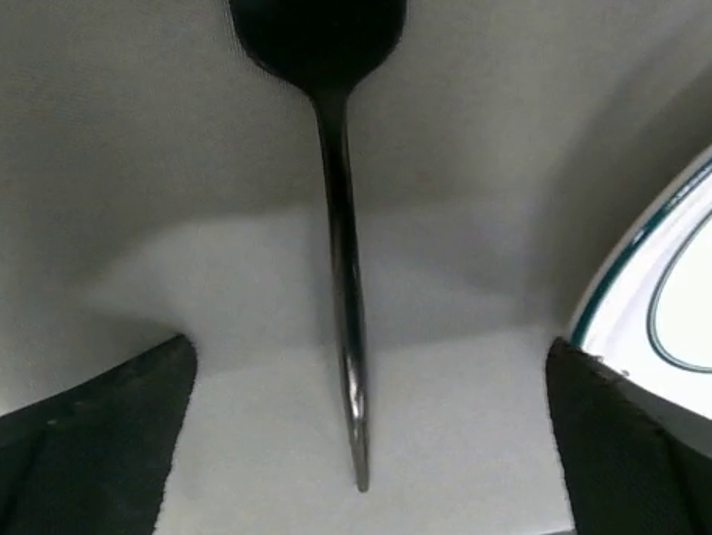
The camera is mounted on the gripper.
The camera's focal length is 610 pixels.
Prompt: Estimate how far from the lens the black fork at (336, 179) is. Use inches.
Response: 4.5

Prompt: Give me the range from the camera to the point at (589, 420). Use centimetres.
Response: 11.1

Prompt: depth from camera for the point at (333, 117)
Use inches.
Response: 4.1

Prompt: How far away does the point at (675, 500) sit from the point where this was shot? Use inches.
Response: 3.0

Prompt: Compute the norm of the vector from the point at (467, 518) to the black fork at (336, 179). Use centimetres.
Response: 17.2

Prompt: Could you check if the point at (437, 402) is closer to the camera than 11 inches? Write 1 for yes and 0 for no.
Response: 1

